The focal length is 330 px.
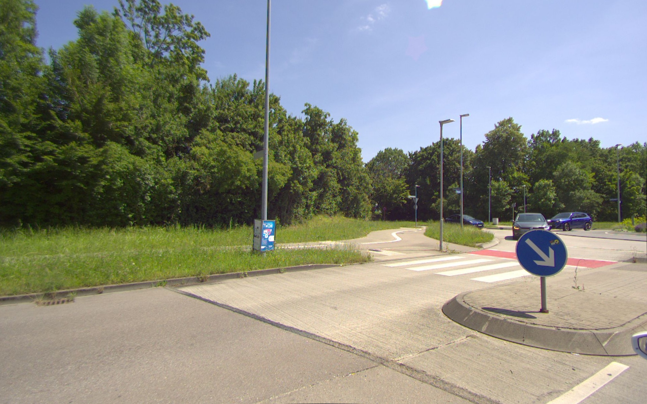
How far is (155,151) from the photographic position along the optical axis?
1772 cm

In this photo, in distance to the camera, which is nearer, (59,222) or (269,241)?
(269,241)

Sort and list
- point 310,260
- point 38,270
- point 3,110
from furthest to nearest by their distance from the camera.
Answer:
point 3,110 → point 310,260 → point 38,270

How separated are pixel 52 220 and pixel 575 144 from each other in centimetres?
7476

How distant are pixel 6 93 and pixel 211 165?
8499mm

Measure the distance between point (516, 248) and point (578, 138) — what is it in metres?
78.0

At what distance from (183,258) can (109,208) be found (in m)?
9.33

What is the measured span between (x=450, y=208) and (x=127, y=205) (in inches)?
2270

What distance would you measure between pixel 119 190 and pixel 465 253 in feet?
50.7

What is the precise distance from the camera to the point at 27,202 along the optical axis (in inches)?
557

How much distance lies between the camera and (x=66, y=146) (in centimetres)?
1276

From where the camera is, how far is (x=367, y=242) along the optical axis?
15.2 m

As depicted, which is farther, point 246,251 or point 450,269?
point 246,251

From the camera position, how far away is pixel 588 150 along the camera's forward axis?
6502 centimetres

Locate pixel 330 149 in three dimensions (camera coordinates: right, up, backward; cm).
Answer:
(38, 479, -2994)

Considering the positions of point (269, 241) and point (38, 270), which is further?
point (269, 241)

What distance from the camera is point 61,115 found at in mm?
14878

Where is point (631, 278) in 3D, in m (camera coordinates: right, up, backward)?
(6.32, -1.47, -6.87)

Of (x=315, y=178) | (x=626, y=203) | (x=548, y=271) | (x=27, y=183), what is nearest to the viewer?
(x=548, y=271)

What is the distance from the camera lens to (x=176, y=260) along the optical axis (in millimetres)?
8320

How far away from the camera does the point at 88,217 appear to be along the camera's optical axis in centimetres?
1531

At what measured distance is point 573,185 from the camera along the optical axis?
53088 millimetres

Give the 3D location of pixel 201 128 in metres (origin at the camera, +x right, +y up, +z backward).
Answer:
(-7.52, 4.40, -19.97)
